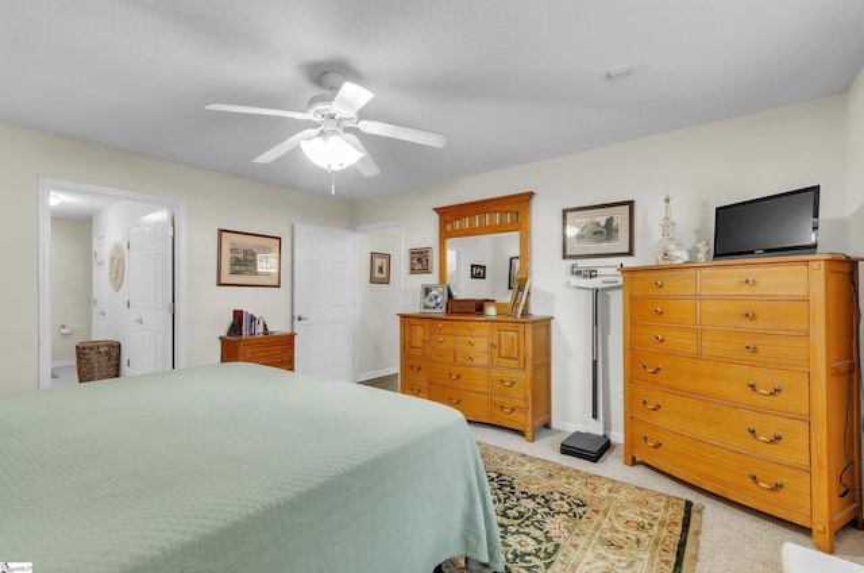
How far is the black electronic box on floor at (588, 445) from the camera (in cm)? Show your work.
Edges: (563, 440), (607, 451)
True span ≈ 34.9 cm
Span in pixels = √((607 − 563)² + (451 − 440)²) = 45 px
Focal length ≈ 390 px
Distance from the camera = focal length × true span ÷ span in pixels = 390 × 34.9 ÷ 45 = 302.5 cm
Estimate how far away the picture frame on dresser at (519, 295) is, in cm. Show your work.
Edges: (522, 278), (516, 318)
True span ≈ 37.1 cm
Span in pixels = √((522 − 516)² + (318 − 278)²) = 40 px
Distance from the camera = focal length × true span ÷ span in pixels = 390 × 37.1 ÷ 40 = 361.7 cm
